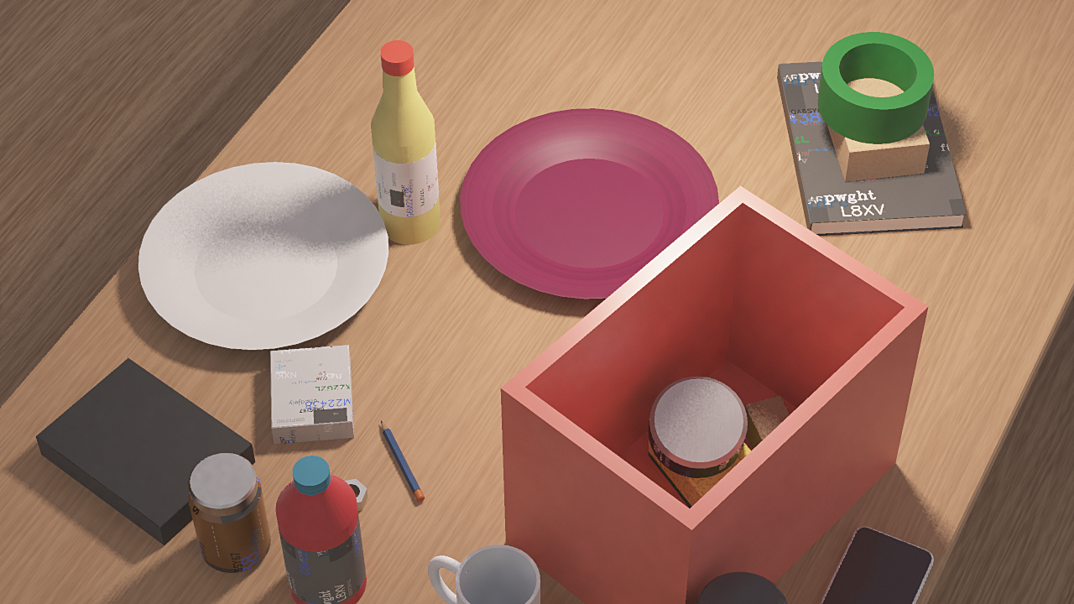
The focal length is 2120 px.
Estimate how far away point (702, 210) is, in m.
2.09
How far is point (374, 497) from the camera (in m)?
1.89
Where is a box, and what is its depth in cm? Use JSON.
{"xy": [138, 447], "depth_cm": 189.2}
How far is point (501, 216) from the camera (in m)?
2.10
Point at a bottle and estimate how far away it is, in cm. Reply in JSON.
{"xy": [320, 536], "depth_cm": 172.4}
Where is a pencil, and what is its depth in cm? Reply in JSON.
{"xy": [403, 463], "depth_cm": 190.6}
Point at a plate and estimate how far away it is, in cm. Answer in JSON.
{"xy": [583, 199], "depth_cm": 211.6}
